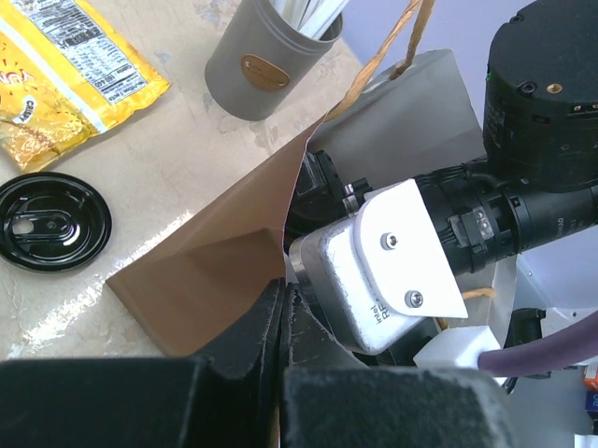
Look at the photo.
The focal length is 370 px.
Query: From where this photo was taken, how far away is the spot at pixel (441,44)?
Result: Depth: 61.6 cm.
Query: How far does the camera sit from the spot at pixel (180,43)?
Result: 46.0 cm, roughly.
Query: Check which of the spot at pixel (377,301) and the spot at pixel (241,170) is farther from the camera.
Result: Farther: the spot at pixel (241,170)
